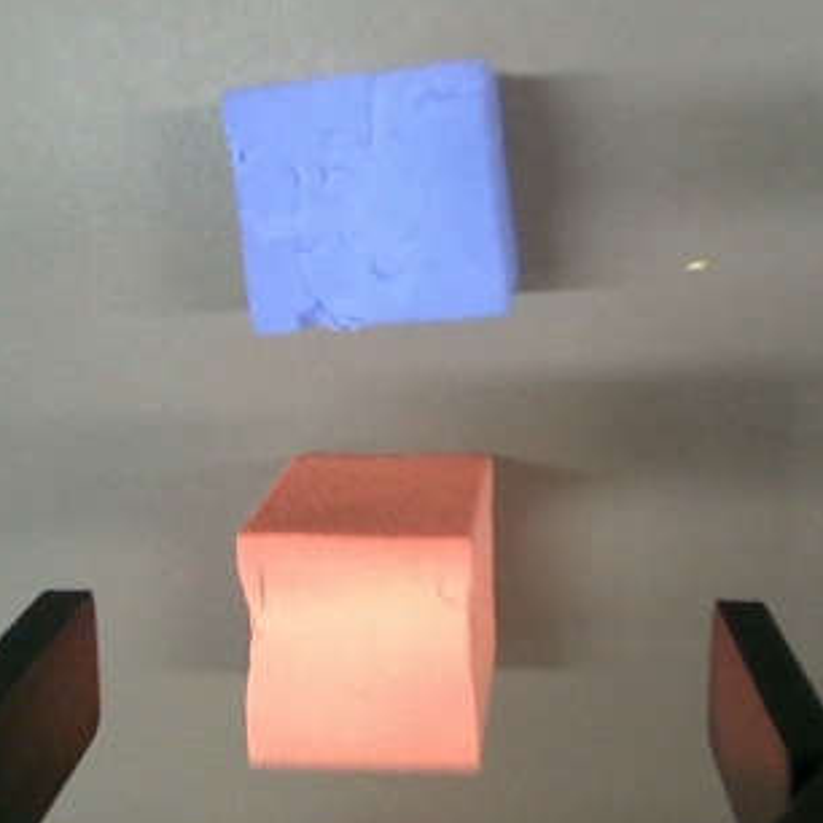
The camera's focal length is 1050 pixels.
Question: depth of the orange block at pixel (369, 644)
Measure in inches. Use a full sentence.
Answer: The range from the camera to the orange block at pixel (369, 644) is 10.1 in.

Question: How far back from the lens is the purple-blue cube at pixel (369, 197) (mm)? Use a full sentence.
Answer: The purple-blue cube at pixel (369, 197) appears at a camera distance of 238 mm.

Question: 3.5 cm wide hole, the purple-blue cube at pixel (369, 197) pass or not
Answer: no

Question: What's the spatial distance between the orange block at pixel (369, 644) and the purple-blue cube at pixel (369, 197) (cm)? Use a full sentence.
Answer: The vector from the orange block at pixel (369, 644) to the purple-blue cube at pixel (369, 197) has a length of 11.0 cm.

